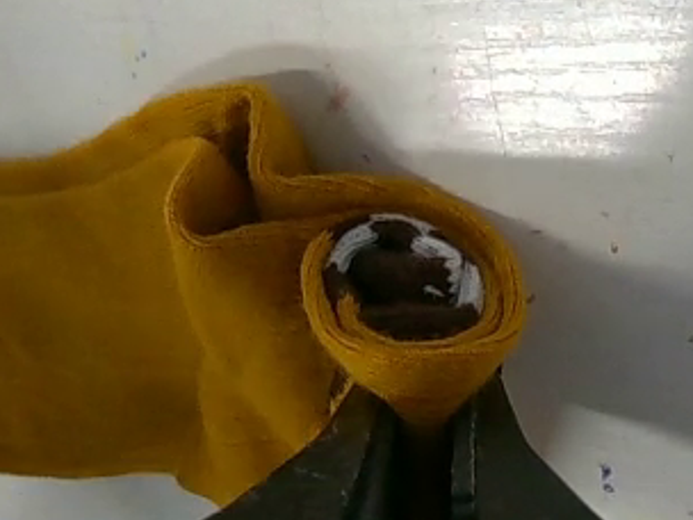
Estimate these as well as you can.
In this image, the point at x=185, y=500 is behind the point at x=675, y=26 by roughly fifteen centimetres.
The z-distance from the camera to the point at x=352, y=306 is fourteen centimetres.
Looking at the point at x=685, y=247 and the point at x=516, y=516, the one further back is the point at x=685, y=247.
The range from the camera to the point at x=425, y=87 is thirteen centimetres.
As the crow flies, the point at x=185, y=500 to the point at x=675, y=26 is nineteen centimetres.
